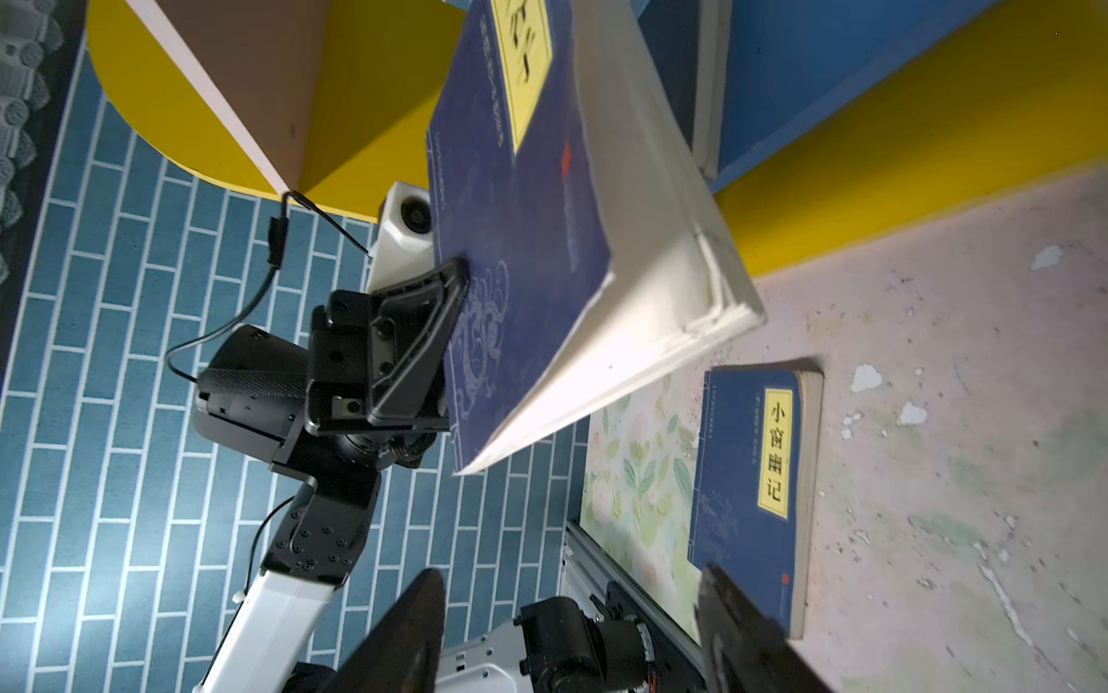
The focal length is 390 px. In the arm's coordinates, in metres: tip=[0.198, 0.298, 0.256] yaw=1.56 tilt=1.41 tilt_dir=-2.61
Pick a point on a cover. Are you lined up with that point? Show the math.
Cover: pixel (513, 200)
Where the gripper would land if lowered straight down: right of the image
Offset right in the image ≈ 0.024 m, ignoring height (the point only appears left of the landing spot because of the viewpoint)
Offset up in the image ≈ 0.094 m
Image right, in the arm's axes = (cos(yaw), sin(yaw)) = (cos(1.56), sin(1.56)) = (0.011, 1.000)
Image up, in the arm's axes = (-sin(yaw), cos(yaw)) = (-1.000, 0.011)
Move = offset right × image right + offset up × image up = 0.024 × (0.011, 1.000) + 0.094 × (-1.000, 0.011) = (-0.094, 0.025) m
Target = tip + move = (0.198, 0.298) + (-0.094, 0.025) = (0.104, 0.323) m
Distance to move = √((-0.094)² + 0.025²) = 0.097 m
Lined up (within 0.02 m)? 0.097 ≥ 0.02, so no
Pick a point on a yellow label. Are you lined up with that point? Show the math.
Yellow label: pixel (779, 398)
Where the gripper would land if lowered straight down: right of the image
Offset right in the image ≈ -0.114 m
Offset up in the image ≈ 0.134 m
Image right, in the arm's axes = (cos(yaw), sin(yaw)) = (cos(1.56), sin(1.56)) = (0.011, 1.000)
Image up, in the arm's axes = (-sin(yaw), cos(yaw)) = (-1.000, 0.011)
Move = offset right × image right + offset up × image up = -0.114 × (0.011, 1.000) + 0.134 × (-1.000, 0.011) = (-0.135, -0.113) m
Target = tip + move = (0.198, 0.298) + (-0.135, -0.113) = (0.063, 0.185) m
Distance to move = √((-0.135)² + (-0.113)²) = 0.176 m
Lined up (within 0.02 m)? 0.176 ≥ 0.02, so no
